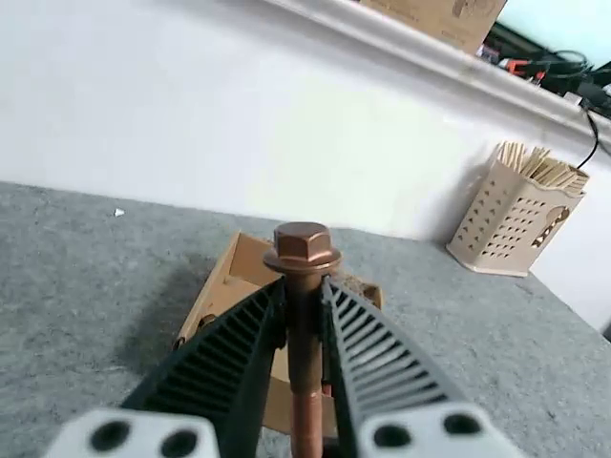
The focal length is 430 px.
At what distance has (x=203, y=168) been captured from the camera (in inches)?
19.71

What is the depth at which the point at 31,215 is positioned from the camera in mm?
399

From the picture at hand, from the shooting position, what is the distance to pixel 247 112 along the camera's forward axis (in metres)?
0.485

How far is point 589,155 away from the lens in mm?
737

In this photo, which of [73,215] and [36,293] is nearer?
[36,293]

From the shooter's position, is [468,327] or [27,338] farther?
[468,327]

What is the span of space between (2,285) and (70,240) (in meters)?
0.078

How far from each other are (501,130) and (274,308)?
63.1 cm

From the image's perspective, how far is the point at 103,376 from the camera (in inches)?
11.32

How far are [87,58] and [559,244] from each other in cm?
83.7

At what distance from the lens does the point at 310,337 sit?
126 mm

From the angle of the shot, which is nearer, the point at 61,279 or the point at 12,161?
the point at 61,279

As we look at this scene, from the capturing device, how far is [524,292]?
0.710 metres

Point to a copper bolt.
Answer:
(302, 250)

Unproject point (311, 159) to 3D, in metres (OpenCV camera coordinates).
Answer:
(0.008, -0.086, 0.549)

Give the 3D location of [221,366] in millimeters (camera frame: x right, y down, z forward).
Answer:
(-19, 31, 96)

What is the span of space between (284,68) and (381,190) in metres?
0.233

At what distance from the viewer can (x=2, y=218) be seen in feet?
1.242
